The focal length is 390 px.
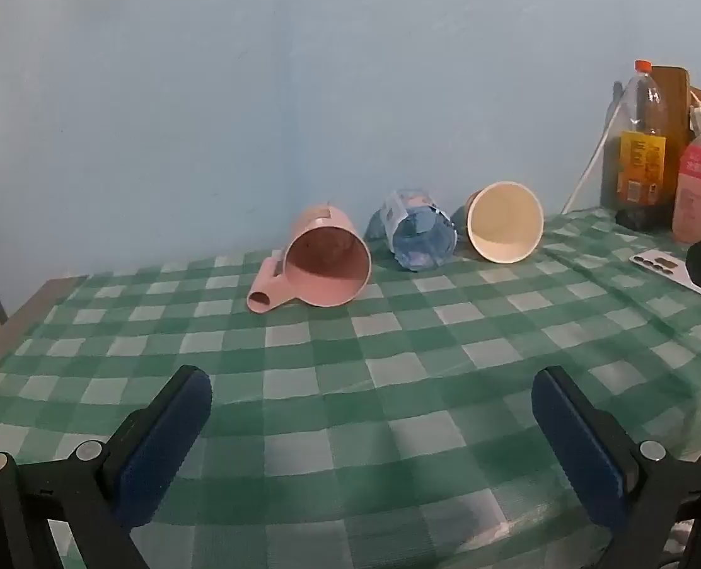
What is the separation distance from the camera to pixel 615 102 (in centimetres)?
49.0

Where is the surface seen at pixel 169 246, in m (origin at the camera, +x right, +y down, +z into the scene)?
(-0.228, -0.044, 0.450)

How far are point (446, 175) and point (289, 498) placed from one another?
0.43m

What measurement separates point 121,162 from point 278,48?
0.23 metres

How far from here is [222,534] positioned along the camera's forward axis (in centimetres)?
14.3

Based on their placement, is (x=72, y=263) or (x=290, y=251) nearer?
(x=290, y=251)

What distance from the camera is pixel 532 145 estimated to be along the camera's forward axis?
0.49 m

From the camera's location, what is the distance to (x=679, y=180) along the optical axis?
1.248 feet

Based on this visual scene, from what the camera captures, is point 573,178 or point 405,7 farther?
point 573,178

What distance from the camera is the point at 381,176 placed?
18.55 inches

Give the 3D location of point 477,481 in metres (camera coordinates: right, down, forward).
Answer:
(0.060, 0.097, 0.164)

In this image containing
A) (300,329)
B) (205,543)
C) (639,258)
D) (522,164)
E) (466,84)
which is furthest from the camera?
(522,164)

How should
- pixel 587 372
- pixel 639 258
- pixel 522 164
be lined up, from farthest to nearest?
1. pixel 522 164
2. pixel 639 258
3. pixel 587 372

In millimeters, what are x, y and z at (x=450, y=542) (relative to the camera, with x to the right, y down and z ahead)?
(41, 112, 137)

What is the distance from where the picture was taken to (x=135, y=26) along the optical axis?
12.94 inches

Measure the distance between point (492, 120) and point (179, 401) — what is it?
0.51m

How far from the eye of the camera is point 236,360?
0.886 feet

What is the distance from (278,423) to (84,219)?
1.293ft

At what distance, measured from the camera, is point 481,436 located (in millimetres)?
191

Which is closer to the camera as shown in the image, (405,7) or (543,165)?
(405,7)

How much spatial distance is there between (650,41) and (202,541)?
0.90 metres

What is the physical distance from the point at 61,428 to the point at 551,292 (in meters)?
0.42

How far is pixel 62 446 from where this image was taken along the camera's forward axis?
178mm
